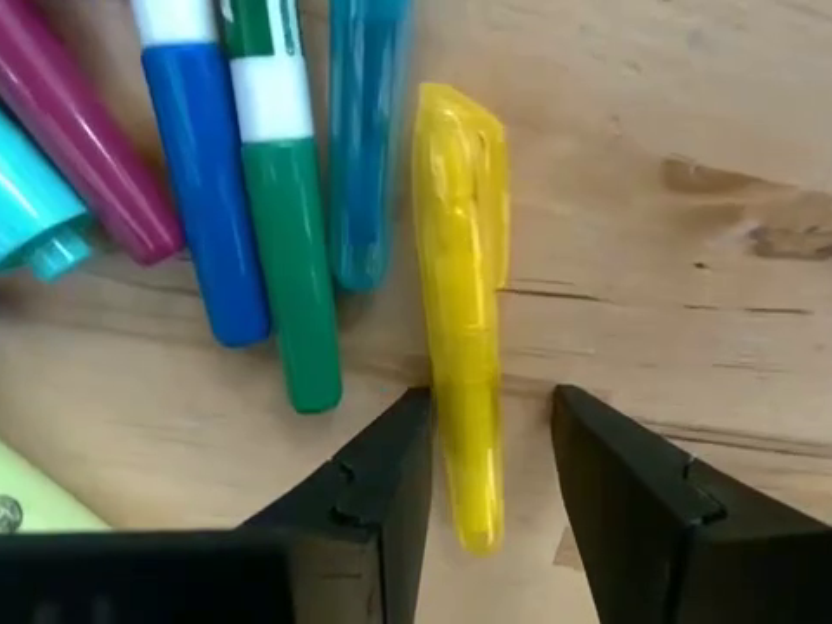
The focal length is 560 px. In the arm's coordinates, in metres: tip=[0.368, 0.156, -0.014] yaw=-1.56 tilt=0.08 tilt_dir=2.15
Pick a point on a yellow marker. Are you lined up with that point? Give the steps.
Yellow marker: at (461, 330)
Spot straight below the gripper: (499, 409)
Gap right in the image ≈ -0.007 m
Gap up in the image ≈ 0.020 m
Image right, in the arm's axes = (cos(yaw), sin(yaw)) = (cos(-1.56), sin(-1.56)) = (0.011, -1.000)
Image up, in the arm's axes = (-sin(yaw), cos(yaw)) = (1.000, 0.011)
Move = gap right * image right + gap up * image up = -0.007 * (0.011, -1.000) + 0.020 * (1.000, 0.011) = (0.020, 0.007) m
Target = tip + move = (0.368, 0.156) + (0.020, 0.007) = (0.388, 0.163) m
Length of the move = sqrt(0.020^2 + 0.007^2) = 0.021 m
Lined up (within 0.02 m)? 0.021 >= 0.02, so no
